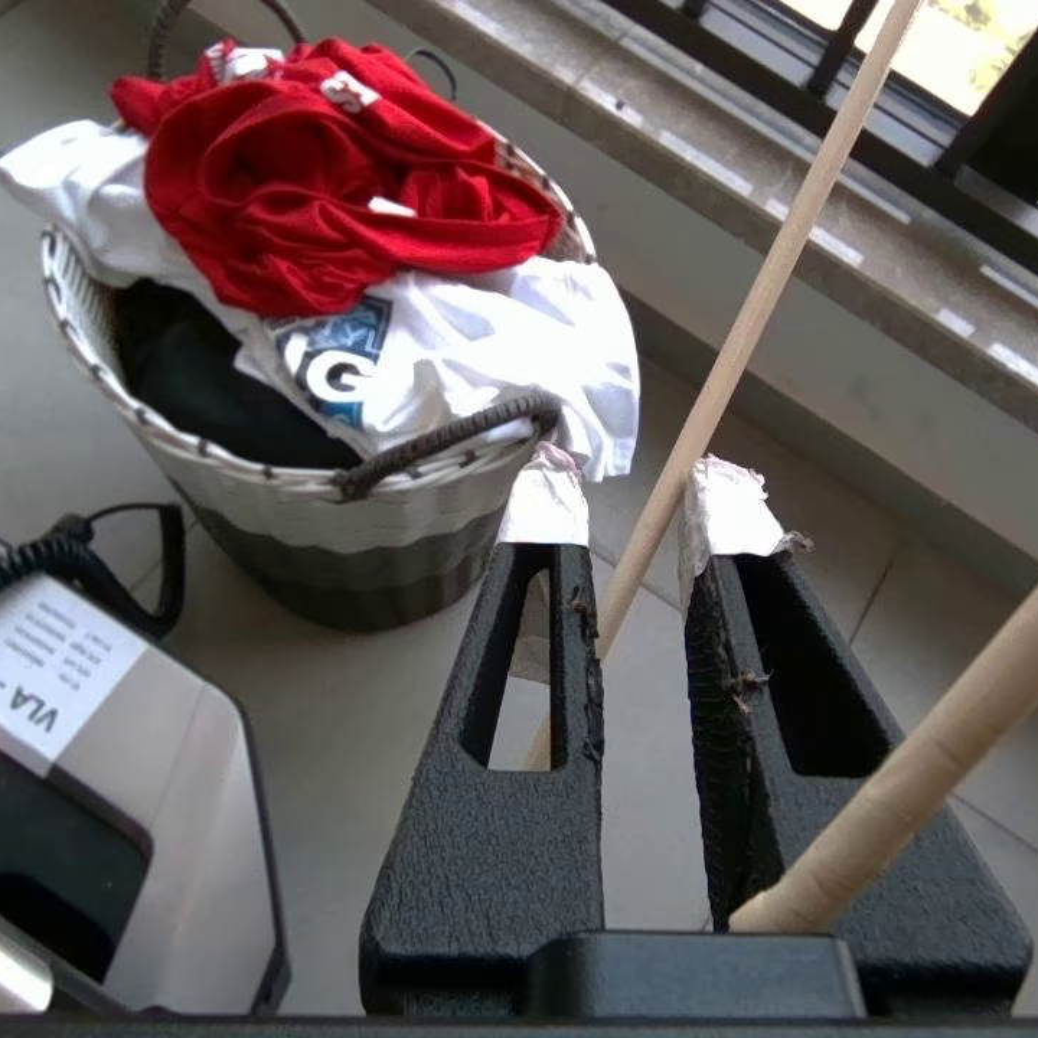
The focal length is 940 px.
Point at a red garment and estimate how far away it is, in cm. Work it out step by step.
Position in the image: (278, 156)
Endpoints: (152, 209), (495, 145)
Size in the image = sqrt((495 - 152)**2 + (209 - 145)**2) = 349 px
Physical size ~ 22.9 cm
Distance = focal length * physical size / size in the image = 940 * 22.9 / 349 = 61.7 cm
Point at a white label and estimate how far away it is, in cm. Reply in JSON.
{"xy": [28, 672], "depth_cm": 58.4}
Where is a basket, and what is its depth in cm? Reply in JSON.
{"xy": [361, 542], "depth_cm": 65.2}
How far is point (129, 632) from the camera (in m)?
0.604
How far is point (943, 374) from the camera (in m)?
0.829
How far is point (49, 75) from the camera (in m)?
1.056
